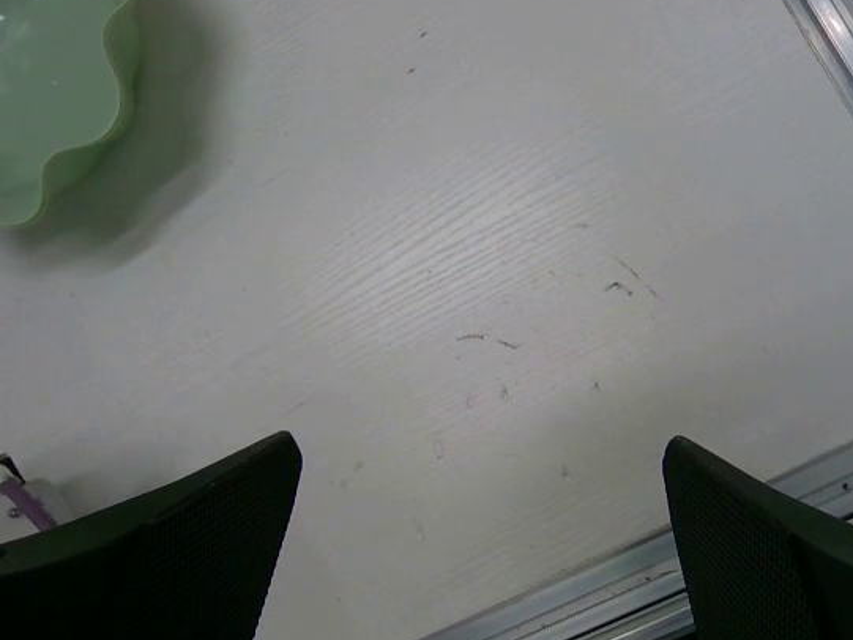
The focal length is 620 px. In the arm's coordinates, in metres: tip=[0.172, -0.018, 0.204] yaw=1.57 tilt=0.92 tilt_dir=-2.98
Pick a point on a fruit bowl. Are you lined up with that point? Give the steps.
Fruit bowl: at (68, 40)
Going straight down, the gripper lands at: (567, 411)
Error right in the picture ≈ -0.330 m
Error up in the picture ≈ 0.239 m
Picture right, in the arm's axes = (cos(yaw), sin(yaw)) = (cos(1.57), sin(1.57)) = (0.001, 1.000)
Picture up, in the arm's axes = (-sin(yaw), cos(yaw)) = (-1.000, 0.001)
Move = error right * picture right + error up * picture up = -0.330 * (0.001, 1.000) + 0.239 * (-1.000, 0.001) = (-0.239, -0.330) m
Goal = tip + move = (0.172, -0.018) + (-0.239, -0.330) = (-0.067, -0.348) m
Length of the move = sqrt((-0.239)^2 + (-0.330)^2) = 0.407 m
Lined up (within 0.02 m)? 0.407 >= 0.02, so no
